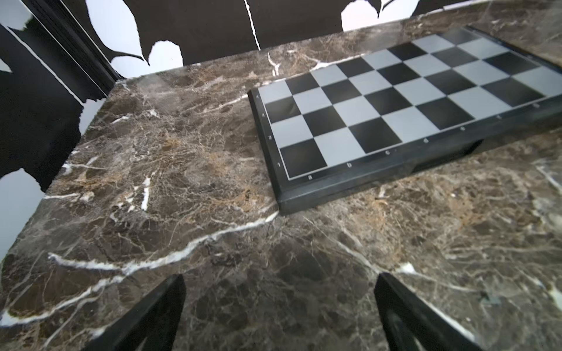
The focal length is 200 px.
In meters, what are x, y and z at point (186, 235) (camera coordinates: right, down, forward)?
(-0.078, 0.053, 0.171)

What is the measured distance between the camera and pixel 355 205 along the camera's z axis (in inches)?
6.43

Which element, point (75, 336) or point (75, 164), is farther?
point (75, 164)

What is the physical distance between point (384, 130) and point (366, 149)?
0.026 metres

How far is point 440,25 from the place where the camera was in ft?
0.999

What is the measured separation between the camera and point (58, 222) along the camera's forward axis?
0.198 metres

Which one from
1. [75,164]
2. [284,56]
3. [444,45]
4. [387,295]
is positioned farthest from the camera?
[284,56]

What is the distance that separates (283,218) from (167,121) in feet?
0.684

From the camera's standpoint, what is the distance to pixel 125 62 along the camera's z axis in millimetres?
369

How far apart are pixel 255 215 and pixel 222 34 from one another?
333 millimetres

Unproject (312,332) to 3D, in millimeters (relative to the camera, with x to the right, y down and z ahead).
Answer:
(23, 94, 122)

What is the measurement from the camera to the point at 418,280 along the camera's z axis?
129 millimetres

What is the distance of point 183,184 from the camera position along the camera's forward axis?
0.202 meters

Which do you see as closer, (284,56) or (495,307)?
(495,307)

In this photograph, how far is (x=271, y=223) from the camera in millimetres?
165

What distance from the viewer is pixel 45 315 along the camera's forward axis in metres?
0.150
